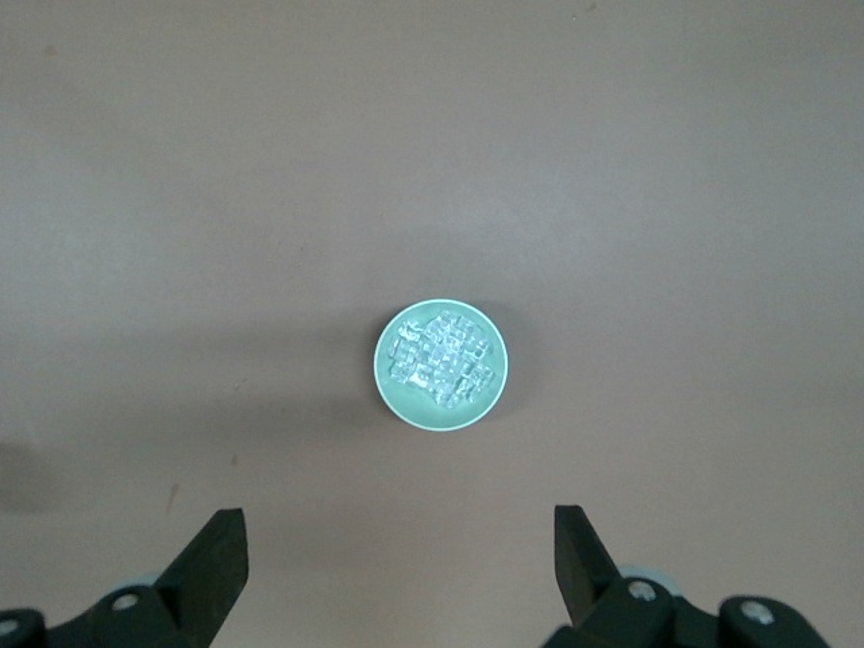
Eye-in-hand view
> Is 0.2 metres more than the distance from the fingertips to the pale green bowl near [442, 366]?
No.
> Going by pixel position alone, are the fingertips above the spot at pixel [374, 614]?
Yes.
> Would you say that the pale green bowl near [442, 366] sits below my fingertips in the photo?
No.
